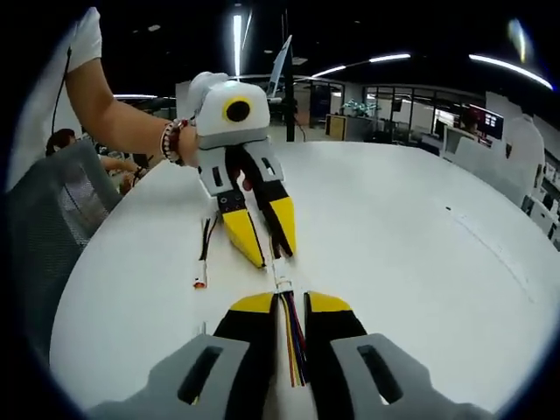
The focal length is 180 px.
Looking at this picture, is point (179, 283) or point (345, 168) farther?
point (345, 168)

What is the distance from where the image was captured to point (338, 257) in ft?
0.522

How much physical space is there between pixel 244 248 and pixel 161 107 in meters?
7.286

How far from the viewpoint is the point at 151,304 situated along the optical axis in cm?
10.7

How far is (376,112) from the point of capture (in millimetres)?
4450

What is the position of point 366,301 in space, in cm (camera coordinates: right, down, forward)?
(5.9, 6.7, 11.8)

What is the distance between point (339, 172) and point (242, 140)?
0.222 metres

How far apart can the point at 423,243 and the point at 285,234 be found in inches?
6.24

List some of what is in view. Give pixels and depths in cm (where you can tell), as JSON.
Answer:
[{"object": "spare cable", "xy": [203, 254]}, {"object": "white connector", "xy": [282, 284], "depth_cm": 12.9}]

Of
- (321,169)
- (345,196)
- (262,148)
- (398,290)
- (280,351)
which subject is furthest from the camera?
(321,169)

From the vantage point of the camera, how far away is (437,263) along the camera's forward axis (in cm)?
13.9

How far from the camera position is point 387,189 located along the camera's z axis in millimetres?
288

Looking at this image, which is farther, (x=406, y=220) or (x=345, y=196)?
(x=345, y=196)

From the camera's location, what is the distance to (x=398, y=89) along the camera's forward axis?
151.41 inches

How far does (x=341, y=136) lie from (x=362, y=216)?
4.951 metres

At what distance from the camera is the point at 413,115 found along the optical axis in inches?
142.40

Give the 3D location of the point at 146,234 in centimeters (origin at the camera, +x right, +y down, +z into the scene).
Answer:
(-17.7, 2.7, 18.3)

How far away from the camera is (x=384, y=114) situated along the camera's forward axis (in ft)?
14.569
